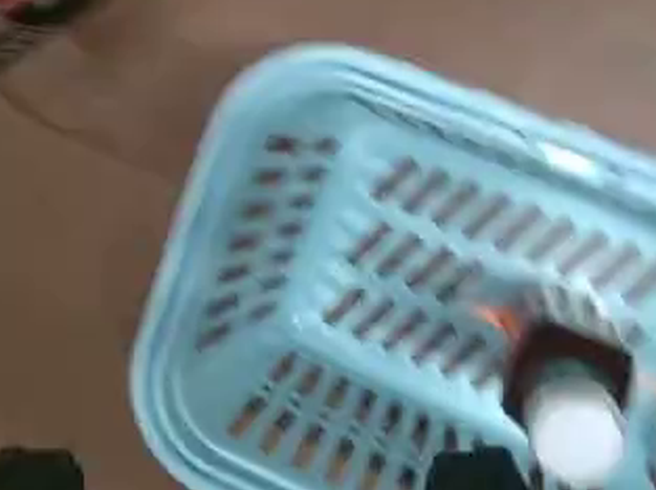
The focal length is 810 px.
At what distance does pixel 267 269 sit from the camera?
1.714 feet

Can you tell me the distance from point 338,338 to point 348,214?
0.087 metres

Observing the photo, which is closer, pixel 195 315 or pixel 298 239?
pixel 195 315

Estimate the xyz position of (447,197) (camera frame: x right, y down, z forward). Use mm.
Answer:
(79, -32, 540)

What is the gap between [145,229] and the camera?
0.589m

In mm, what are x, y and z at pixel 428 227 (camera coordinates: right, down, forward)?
(67, -12, 545)

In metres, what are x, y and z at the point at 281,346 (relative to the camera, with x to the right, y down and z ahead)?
(-0.031, 0.068, 0.550)

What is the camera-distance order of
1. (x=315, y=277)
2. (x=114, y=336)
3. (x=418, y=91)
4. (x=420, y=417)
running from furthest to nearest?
1. (x=114, y=336)
2. (x=315, y=277)
3. (x=420, y=417)
4. (x=418, y=91)

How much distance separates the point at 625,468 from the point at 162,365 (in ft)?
0.978

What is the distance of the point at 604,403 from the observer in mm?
346

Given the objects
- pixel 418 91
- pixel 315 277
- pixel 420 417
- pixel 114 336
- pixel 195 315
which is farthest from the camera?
pixel 114 336

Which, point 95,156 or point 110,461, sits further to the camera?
point 110,461

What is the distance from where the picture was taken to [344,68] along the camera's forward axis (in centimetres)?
36.5

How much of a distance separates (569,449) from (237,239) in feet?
0.670

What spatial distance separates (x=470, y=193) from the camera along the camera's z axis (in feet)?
1.760

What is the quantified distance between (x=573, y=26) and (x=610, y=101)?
5.3 centimetres

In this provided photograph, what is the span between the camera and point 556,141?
1.170 ft

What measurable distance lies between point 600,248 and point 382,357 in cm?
16.2

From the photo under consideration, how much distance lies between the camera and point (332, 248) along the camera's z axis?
55.9cm

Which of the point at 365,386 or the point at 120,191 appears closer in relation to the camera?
the point at 365,386

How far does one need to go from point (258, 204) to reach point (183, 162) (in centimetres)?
13.4

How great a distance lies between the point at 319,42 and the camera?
0.542 m

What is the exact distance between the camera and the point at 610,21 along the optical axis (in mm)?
505
